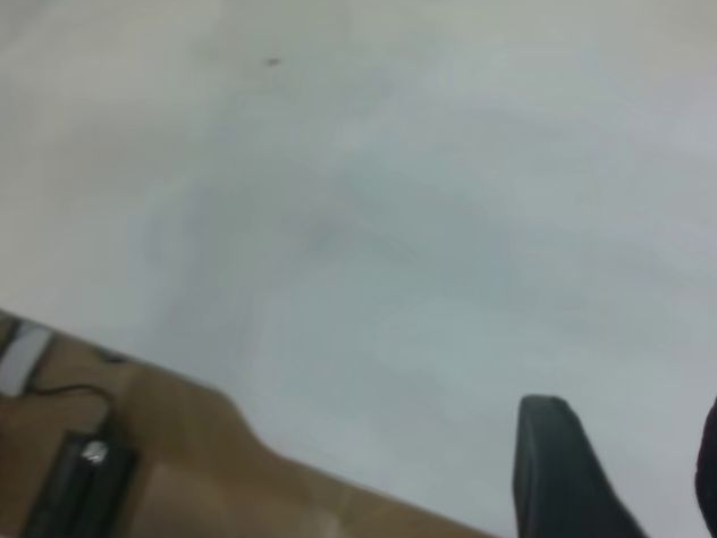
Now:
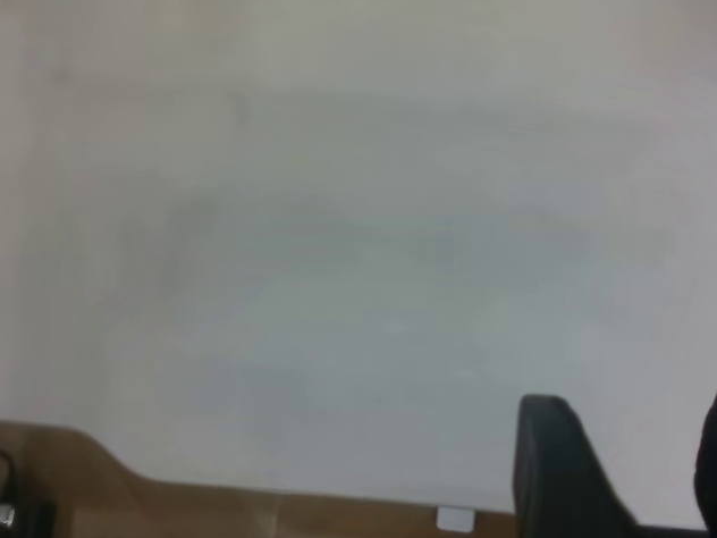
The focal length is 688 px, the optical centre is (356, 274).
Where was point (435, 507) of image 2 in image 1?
out of view
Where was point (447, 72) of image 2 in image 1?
[638, 129]
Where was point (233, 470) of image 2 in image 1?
[354, 473]
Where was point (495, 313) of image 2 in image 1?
[645, 383]
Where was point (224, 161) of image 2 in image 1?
[398, 177]
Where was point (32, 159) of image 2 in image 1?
[226, 142]
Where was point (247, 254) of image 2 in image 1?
[404, 270]
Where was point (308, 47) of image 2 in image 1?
[500, 81]
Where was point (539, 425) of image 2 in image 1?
on the gripper
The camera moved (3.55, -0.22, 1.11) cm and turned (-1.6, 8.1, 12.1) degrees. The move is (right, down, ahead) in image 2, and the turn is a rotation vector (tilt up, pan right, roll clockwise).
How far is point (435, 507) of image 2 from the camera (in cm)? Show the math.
Match in image 1: out of view, so can't triangulate
Depth by eye ≈ 39.2 cm
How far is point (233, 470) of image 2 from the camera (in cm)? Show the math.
Match in image 1: (354, 473)
Lens distortion: small
With the camera's turn undone = (354, 473) rotated by (1.6, -8.1, -12.1) degrees = (297, 460)
Shift in x = 297 − 233 = 64 px
Pixels from centre = 297 − 356 = -59 px
Depth = (focal length × move right − pixels from centre × move ahead) ÷ shift = (688 × 3.55 − (-59) × 1.11) ÷ 64 = (2442.4 − (-65.49)) ÷ 64 = 2507.89 ÷ 64 = 39.2 cm
